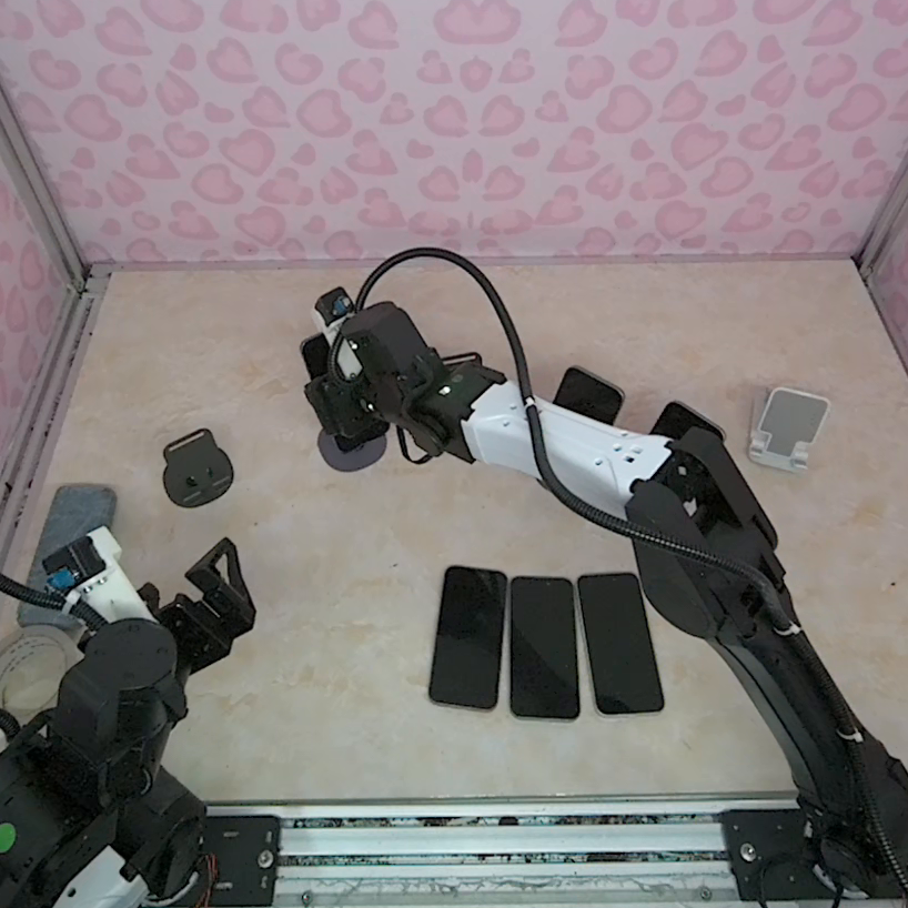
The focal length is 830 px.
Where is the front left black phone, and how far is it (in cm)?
(543, 607), 89.0 cm
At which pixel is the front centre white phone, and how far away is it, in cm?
(624, 672), 84.8 cm
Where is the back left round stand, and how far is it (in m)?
(363, 455), 1.007 m
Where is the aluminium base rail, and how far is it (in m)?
(404, 857), 0.763 m
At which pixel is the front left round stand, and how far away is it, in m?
(195, 473), 0.961 m
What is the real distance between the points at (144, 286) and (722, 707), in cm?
91.5
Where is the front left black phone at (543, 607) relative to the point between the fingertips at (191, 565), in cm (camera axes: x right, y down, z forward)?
33.4, 8.7, 15.0
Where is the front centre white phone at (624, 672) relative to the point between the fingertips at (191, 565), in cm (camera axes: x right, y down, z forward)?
41.1, 13.9, 10.8
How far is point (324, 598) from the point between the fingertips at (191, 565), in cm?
21.3
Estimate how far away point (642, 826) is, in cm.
77.5
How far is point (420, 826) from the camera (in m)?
0.775
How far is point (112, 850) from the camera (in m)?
0.633
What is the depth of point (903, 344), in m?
1.193
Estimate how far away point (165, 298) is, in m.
1.195
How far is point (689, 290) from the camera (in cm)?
121.0
